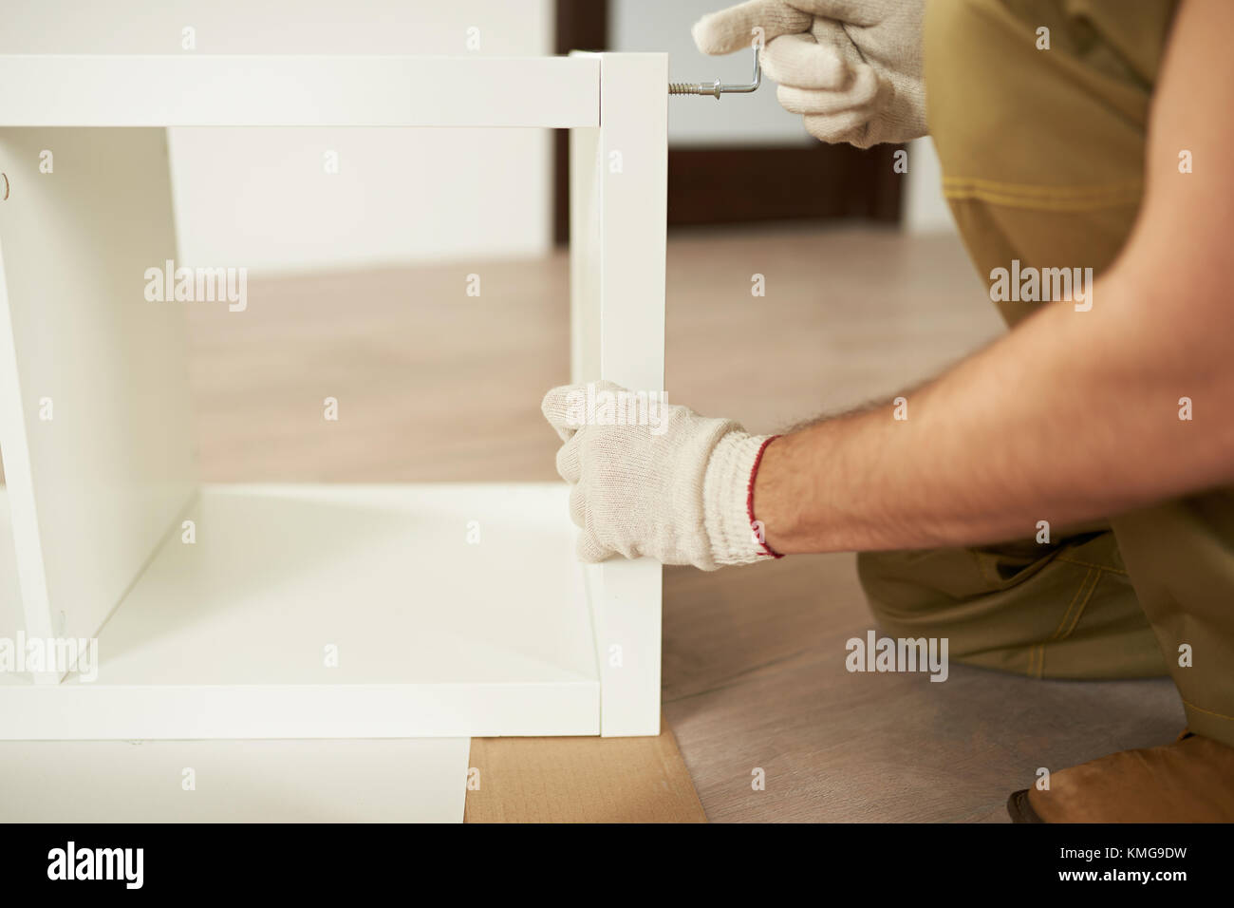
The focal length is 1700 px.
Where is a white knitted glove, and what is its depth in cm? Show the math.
Position in the image: (654, 479)
Edges: (541, 406), (773, 553)
Size in the image = sqrt((773 - 541)^2 + (553 - 406)^2) = 275 px
Real size ≈ 16.5 cm
Depth = focal length * real size / size in the image = 1700 * 16.5 / 275 = 102.0 cm
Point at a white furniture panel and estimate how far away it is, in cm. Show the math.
Position in the image: (625, 340)
Edges: (620, 58), (629, 730)
Size in the image = sqrt((629 - 620)^2 + (730 - 58)^2) = 672 px
Real size ≈ 41.0 cm
Depth = focal length * real size / size in the image = 1700 * 41.0 / 672 = 103.7 cm
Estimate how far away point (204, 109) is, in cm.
98.3
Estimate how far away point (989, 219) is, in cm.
96.3
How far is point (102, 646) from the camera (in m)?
1.12
